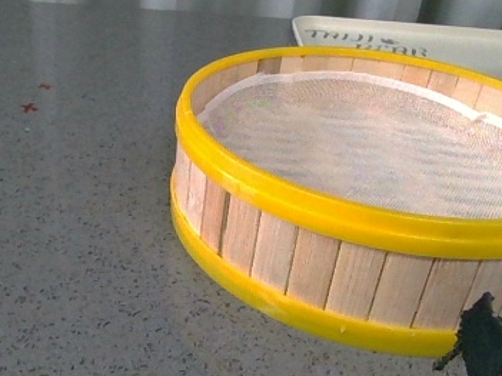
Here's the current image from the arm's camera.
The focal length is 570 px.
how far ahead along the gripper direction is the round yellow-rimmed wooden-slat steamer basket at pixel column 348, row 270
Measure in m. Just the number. 0.107
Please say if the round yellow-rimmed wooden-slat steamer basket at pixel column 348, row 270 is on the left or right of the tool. right
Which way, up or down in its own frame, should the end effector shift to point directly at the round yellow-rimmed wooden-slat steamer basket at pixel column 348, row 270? down
